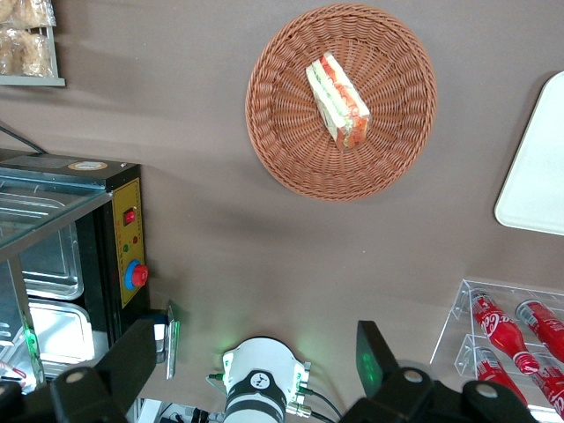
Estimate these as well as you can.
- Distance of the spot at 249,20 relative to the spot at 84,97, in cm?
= 32.6
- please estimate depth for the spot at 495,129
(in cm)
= 57.0
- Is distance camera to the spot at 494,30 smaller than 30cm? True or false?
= False
